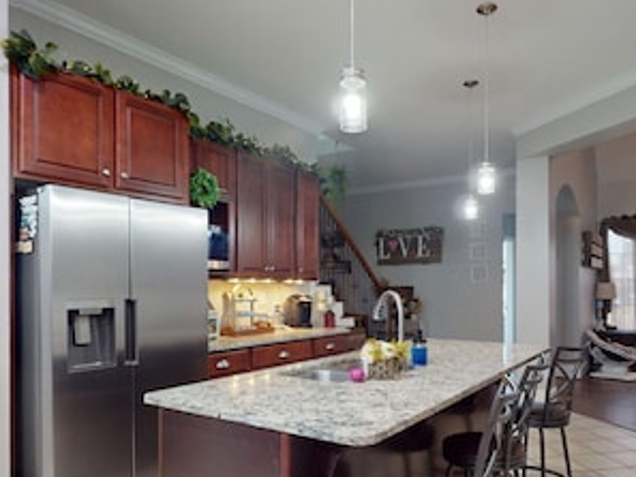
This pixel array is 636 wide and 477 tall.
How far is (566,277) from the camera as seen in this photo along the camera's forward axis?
23.6 feet

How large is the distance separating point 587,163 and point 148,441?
286 inches

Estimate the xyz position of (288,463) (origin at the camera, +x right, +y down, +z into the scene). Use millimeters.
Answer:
(-84, 671, 1553)

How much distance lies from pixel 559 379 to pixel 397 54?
96.6 inches

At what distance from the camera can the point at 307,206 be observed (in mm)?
4935

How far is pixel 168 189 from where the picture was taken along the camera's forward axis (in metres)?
3.34

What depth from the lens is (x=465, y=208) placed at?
437cm

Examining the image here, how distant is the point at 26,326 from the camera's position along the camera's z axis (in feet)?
8.77

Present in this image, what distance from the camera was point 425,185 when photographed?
8145 mm

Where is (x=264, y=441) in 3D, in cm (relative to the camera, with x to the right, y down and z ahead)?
(-16, 63, 161)

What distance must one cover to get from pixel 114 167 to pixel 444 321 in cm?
588

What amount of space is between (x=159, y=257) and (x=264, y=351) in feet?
3.93

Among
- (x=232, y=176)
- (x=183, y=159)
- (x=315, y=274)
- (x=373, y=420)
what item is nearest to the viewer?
(x=373, y=420)

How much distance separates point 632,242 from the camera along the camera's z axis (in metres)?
8.66

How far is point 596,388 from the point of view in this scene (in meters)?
6.58

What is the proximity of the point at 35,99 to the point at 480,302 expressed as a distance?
20.5ft

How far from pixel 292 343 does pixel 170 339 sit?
4.28 feet

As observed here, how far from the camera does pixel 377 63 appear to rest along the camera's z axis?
405 centimetres

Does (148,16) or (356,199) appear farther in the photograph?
(356,199)

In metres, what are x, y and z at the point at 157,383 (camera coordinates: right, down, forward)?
(-0.88, 0.83, 3.02)

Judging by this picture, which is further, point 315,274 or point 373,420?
point 315,274

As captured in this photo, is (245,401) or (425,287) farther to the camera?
(425,287)

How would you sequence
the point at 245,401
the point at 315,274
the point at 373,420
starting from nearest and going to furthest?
the point at 373,420
the point at 245,401
the point at 315,274
